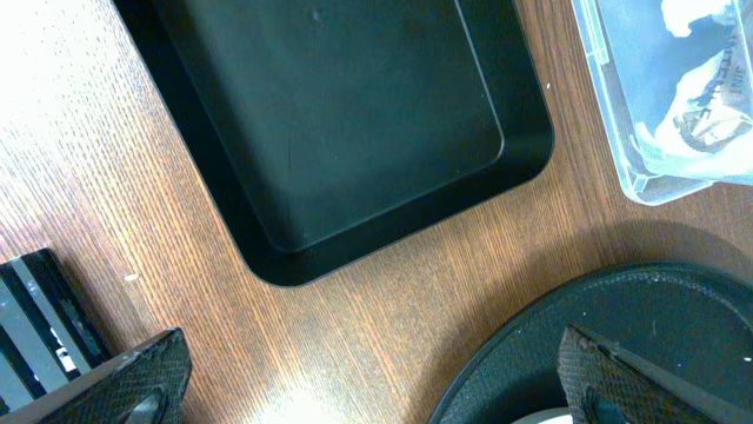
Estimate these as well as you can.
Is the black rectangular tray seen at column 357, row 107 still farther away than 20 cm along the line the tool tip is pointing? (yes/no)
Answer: No.
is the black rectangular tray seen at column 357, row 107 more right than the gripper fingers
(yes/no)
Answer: No.
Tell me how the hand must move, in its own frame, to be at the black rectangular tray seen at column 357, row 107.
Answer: 1.3 cm left, 2.6 cm up and 17.1 cm forward.
